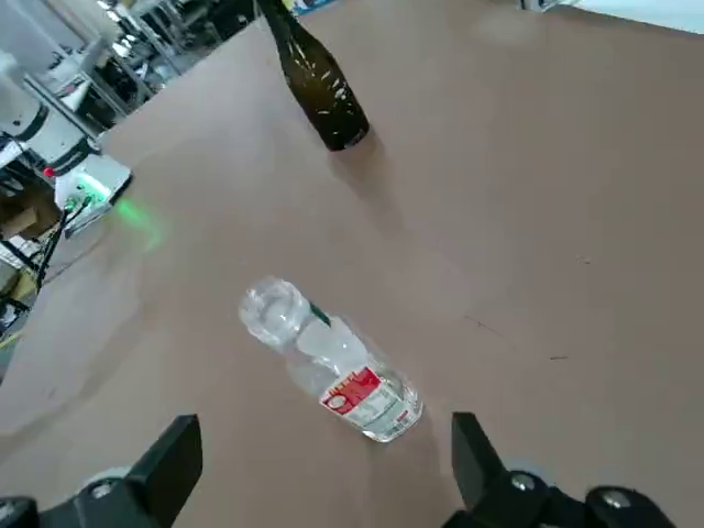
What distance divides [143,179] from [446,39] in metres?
0.817

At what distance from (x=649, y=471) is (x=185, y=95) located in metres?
1.541

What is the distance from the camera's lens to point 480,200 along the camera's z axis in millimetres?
510

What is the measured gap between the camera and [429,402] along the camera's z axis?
0.391 m

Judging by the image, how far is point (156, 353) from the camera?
62.8 cm

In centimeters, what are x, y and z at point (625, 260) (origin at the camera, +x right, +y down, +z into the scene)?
(24.7, -0.5, 38.4)

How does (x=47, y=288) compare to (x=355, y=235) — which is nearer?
(x=355, y=235)

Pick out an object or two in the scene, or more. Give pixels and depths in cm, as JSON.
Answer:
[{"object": "drink", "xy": [331, 361], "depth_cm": 29.7}]

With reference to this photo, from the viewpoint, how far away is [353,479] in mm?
381

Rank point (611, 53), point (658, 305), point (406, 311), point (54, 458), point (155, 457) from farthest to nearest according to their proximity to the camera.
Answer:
1. point (54, 458)
2. point (611, 53)
3. point (406, 311)
4. point (658, 305)
5. point (155, 457)

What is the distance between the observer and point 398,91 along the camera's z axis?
75.9cm

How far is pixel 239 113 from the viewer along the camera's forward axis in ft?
3.512

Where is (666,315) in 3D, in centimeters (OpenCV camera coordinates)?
(25.2, 4.0, 34.1)

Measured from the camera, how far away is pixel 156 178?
1.070m

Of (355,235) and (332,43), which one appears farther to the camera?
(332,43)

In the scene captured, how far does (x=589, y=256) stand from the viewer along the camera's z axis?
402 millimetres

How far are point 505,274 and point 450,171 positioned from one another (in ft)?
0.626

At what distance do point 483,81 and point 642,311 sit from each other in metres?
0.444
